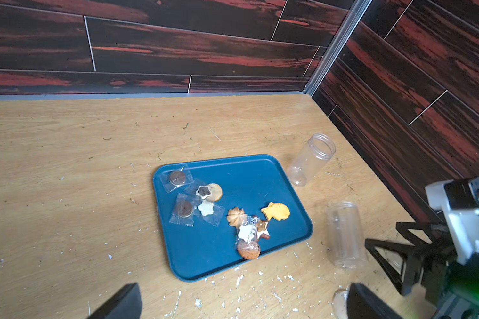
The tray seen at (250, 178) is on the left or the right of the end effector?
Easy: right.
How far does the hand have to reach forward to get level with the tray seen at (250, 178)? Use meters.
About 0.387 metres, forward only.
